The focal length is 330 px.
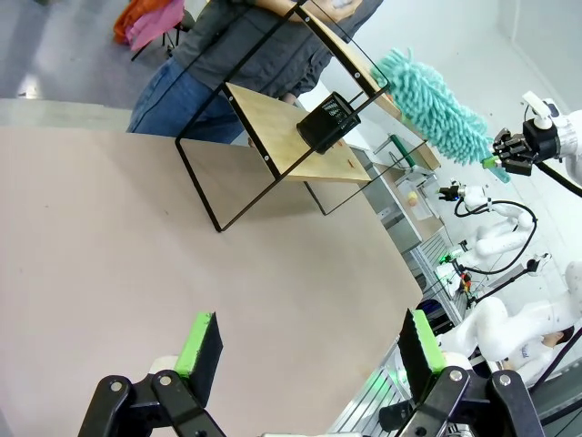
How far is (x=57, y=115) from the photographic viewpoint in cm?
135.9

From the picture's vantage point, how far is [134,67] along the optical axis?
2075 mm

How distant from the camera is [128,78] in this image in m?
1.962

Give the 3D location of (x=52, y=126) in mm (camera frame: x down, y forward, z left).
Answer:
(-569, 1305, 1277)

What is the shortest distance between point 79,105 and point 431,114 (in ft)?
6.226

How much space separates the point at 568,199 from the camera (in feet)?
8.611

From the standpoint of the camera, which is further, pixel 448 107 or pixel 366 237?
pixel 366 237

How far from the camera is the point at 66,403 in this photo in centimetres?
24.8

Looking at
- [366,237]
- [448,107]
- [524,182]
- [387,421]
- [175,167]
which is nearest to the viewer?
[448,107]

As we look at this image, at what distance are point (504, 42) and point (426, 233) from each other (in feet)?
9.177

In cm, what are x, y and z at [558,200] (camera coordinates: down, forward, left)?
(-36.9, 269.9, -277.6)

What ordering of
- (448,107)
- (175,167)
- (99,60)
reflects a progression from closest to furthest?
(448,107)
(175,167)
(99,60)

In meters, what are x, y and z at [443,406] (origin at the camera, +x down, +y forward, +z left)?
(0.048, 0.078, -0.041)

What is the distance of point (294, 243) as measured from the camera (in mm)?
736

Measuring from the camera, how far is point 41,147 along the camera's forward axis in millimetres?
377

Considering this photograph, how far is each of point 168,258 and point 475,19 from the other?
12.861ft

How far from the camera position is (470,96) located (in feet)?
10.381

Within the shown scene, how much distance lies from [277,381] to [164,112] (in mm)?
645

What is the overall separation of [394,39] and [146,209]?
123.27 inches

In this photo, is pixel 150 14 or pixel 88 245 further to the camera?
pixel 150 14

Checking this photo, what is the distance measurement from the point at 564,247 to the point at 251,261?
11.920ft

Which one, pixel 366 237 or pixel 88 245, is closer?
pixel 88 245

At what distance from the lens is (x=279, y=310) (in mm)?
574
